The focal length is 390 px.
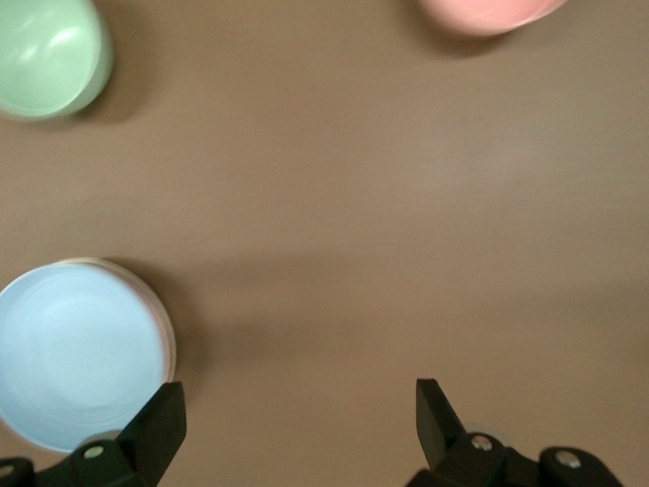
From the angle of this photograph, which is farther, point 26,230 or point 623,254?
point 26,230

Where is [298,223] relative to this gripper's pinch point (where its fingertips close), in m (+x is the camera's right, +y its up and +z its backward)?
(-0.020, 0.083, -0.257)

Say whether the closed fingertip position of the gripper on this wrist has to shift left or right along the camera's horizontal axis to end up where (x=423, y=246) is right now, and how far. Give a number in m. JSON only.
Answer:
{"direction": "right", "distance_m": 0.112}

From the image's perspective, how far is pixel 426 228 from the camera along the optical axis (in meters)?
0.411

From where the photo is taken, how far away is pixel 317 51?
1.320 feet

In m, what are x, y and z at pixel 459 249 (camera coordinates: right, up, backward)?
(0.139, -0.004, -0.409)

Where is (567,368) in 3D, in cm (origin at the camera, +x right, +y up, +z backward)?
(25.3, -13.0, -41.0)

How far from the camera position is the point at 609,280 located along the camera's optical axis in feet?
1.300

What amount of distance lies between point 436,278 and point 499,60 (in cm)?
22.8

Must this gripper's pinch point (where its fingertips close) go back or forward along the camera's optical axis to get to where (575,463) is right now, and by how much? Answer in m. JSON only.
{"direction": "back", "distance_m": 0.071}

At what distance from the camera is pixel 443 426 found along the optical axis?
115mm

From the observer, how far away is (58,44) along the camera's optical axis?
40.3 cm

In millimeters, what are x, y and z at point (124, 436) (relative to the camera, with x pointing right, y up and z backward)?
(-59, -56, -114)

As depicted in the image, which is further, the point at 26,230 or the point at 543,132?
the point at 26,230

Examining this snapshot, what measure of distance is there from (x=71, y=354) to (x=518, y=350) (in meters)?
0.478

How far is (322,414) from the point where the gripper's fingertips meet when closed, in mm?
303

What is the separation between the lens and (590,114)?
15.21 inches

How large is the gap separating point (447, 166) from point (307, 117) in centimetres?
15.4

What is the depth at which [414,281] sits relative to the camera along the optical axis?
41.6cm

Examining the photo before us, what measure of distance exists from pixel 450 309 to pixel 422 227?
9.2 centimetres

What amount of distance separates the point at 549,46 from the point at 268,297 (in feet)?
1.259

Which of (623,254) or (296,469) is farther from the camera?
(296,469)

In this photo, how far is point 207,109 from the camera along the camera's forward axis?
1.370 ft

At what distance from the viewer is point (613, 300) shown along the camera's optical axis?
39.8cm

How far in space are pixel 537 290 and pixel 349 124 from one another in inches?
10.28
